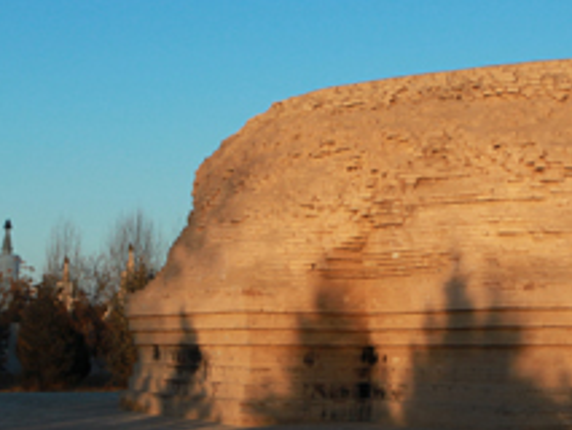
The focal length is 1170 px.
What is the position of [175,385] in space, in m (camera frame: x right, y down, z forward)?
(-1.65, 2.57, 17.74)

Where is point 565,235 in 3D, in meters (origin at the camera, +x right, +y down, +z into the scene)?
(3.62, 0.26, 14.98)

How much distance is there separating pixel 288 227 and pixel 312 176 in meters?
0.93

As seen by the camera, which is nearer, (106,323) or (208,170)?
(208,170)

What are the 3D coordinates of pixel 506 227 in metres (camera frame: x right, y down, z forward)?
(2.88, 0.16, 15.17)

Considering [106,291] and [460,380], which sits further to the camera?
[106,291]

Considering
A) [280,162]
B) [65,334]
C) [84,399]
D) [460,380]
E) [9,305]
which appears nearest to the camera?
[460,380]

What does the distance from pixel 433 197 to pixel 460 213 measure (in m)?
0.54

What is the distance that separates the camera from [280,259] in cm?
1660

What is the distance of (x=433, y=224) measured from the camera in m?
15.7

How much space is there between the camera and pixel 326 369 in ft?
53.8

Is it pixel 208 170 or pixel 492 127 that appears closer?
pixel 492 127

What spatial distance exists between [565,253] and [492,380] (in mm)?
1872

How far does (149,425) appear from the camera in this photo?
15.7 meters

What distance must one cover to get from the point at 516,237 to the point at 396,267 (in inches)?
71.4

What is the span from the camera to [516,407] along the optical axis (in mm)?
14428

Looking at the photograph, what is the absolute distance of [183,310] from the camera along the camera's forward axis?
17.2 meters

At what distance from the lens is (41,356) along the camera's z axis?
30336 millimetres

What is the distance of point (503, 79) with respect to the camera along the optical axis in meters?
16.3

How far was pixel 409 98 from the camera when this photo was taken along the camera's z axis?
1702cm

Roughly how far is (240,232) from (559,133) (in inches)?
192

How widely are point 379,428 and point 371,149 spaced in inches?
158

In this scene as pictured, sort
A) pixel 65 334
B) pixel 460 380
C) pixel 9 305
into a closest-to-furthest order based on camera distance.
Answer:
pixel 460 380
pixel 65 334
pixel 9 305
